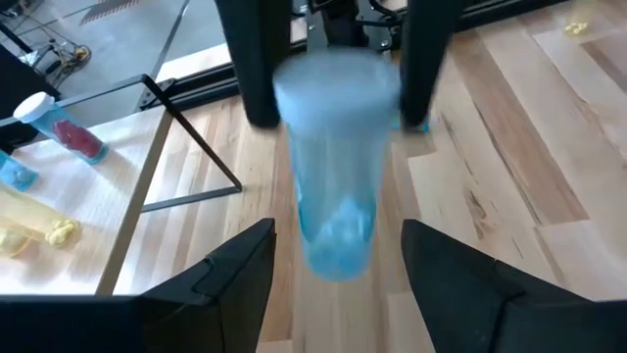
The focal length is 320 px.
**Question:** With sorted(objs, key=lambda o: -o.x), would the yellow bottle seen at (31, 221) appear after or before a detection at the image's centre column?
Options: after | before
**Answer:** after

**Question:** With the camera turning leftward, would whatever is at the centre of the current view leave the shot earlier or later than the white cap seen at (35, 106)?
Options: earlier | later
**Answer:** earlier

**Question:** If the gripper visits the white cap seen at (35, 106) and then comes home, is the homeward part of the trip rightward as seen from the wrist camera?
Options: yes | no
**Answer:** yes

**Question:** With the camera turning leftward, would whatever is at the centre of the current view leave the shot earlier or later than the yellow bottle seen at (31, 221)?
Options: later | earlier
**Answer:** earlier

